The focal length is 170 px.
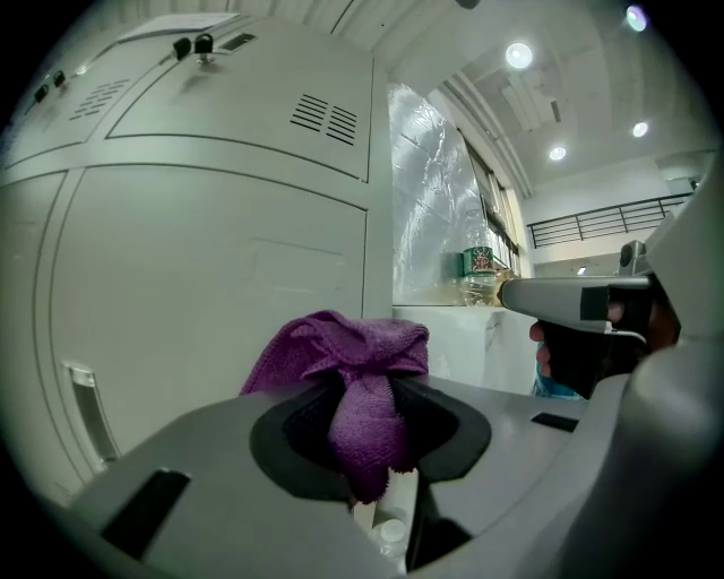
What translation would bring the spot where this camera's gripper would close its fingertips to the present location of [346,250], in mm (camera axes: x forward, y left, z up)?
(24, 22, 84)

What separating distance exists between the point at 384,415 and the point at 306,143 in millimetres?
206

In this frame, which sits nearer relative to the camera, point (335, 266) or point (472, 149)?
point (335, 266)

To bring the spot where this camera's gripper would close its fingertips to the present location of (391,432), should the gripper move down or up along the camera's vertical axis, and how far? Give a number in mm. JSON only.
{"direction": "down", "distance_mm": 17}

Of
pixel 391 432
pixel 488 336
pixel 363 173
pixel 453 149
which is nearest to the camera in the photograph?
pixel 391 432

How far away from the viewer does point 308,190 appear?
0.119m

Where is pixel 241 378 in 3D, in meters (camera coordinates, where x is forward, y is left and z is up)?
(0.088, 0.078, -0.057)

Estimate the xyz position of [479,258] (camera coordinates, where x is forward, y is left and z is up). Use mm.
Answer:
(297, -227, 60)

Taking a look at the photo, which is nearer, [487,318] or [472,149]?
[487,318]

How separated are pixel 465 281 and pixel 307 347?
33.3 cm

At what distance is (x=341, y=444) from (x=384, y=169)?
0.758 ft

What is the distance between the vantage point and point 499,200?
361.6 centimetres

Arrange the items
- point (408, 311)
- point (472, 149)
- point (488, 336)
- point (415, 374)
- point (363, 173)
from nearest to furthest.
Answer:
point (415, 374)
point (488, 336)
point (363, 173)
point (408, 311)
point (472, 149)

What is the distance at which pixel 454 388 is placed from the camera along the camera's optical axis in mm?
66

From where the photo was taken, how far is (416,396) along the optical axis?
0.223 feet

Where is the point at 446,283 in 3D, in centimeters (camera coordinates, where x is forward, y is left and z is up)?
(30.6, -15.6, 1.1)

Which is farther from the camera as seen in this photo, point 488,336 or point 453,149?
point 453,149

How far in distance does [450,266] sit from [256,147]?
345 millimetres

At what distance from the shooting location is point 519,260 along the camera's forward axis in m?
3.907

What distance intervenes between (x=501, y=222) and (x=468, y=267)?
3932 mm

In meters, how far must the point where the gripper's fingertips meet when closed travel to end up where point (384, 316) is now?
0.050

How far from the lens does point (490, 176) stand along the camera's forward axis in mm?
3692

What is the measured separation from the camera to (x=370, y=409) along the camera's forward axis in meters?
0.076

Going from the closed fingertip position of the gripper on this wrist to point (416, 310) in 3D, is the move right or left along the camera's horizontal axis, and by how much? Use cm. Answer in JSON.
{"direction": "right", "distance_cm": 4.8}

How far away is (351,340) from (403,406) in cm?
4.4

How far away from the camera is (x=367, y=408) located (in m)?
0.076

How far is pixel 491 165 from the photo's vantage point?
349.8 centimetres
